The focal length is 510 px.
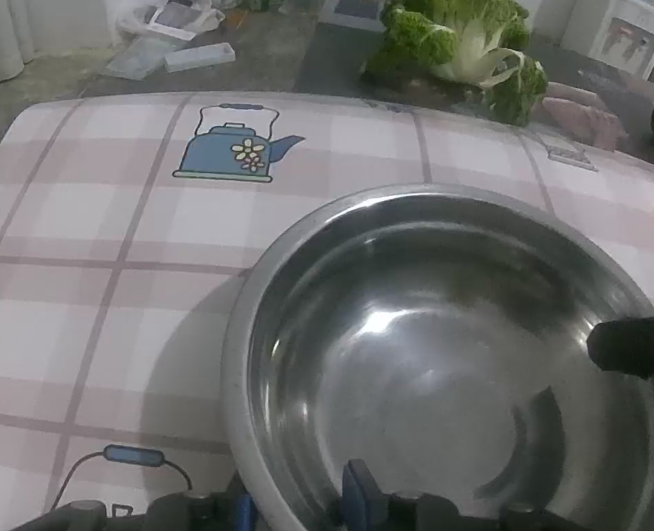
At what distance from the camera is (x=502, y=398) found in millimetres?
188

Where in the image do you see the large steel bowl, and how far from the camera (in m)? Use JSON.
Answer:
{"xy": [463, 378], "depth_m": 0.192}

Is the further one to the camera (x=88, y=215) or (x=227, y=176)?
(x=227, y=176)

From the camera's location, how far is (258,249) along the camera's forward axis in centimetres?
23.3

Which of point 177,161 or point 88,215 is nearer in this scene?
point 88,215

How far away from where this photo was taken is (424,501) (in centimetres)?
9.6

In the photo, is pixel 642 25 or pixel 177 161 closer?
pixel 177 161

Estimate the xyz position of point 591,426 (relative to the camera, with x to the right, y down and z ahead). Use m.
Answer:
(0.105, 0.059, 0.174)

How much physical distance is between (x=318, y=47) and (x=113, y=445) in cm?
42.7

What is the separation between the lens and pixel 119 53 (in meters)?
1.313

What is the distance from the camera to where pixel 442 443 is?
17.6 centimetres

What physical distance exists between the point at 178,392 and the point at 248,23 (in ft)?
5.020

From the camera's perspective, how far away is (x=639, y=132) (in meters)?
0.485

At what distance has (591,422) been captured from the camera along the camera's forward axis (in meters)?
0.175

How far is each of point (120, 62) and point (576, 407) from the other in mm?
1437

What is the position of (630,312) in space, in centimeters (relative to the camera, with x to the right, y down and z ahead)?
(12.3, 1.4, 18.1)

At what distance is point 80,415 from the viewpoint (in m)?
0.172

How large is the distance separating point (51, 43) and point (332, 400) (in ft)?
5.159
